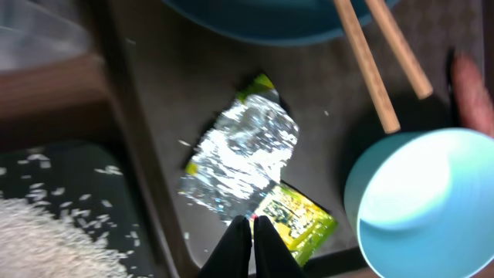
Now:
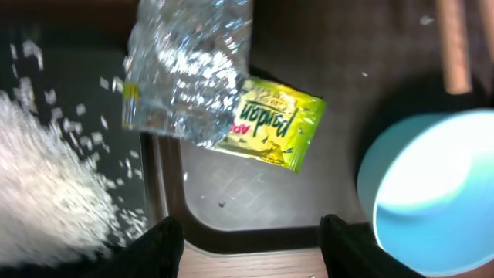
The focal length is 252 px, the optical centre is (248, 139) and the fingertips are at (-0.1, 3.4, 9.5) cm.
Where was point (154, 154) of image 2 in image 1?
[154, 223]
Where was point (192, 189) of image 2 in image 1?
[195, 246]
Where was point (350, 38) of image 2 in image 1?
[305, 87]
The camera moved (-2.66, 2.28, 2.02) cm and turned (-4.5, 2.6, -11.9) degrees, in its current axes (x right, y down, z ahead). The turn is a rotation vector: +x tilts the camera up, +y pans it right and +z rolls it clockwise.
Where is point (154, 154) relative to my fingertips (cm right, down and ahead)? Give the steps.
Same point in image 1: (154, 223)
Lens distortion: small
With the camera's turn undone = (154, 223) rotated by (4.5, -2.6, 11.9) degrees = (129, 181)
Parallax in y = 181 - 154 = 27 px
Pixels from centre = 181 - 139 = 42 px
Depth = (focal length · move down - pixels from centre · move ahead) / parallax = (252 · 2.28 - 42 · 2.02) / 27 = (574.56 - 84.84) / 27 = 489.72 / 27 = 18.1 cm
Right of the camera = (x - centre x) · depth / focal length = (154 - 248) · 18.1 / 252 = -6.8 cm
Down from the camera = (y - centre y) · depth / focal length = (154 - 139) · 18.1 / 252 = 1.1 cm
From the fingertips = (right, down, depth) - fingertips = (-6.8, 1.1, 18.1) - (-0.1, 3.4, 9.5) = (-6.7, -2.3, 8.6) cm
Between the fingers? no
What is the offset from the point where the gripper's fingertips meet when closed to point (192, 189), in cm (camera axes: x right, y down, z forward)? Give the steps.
Same point in image 1: (195, 246)
Lens distortion: small
With the camera's turn undone = (195, 246) rotated by (4.5, -2.6, 11.9) degrees = (166, 211)
Parallax in x = 166 - 192 = -26 px
Pixels from centre = 166 - 248 = -82 px
Depth = (focal length · move right - pixels from centre · move ahead) / parallax = (252 · (-2.66) - (-82) · 2.02) / (-26) = (-670.32 - (-165.64)) / (-26) = -504.68 / (-26) = 19.4 cm
Right of the camera = (x - centre x) · depth / focal length = (192 - 248) · 19.4 / 252 = -4.3 cm
Down from the camera = (y - centre y) · depth / focal length = (189 - 139) · 19.4 / 252 = 3.8 cm
From the fingertips = (right, down, depth) - fingertips = (-4.3, 3.8, 19.4) - (-0.1, 3.4, 9.5) = (-4.2, 0.4, 9.9) cm
Between the fingers? no
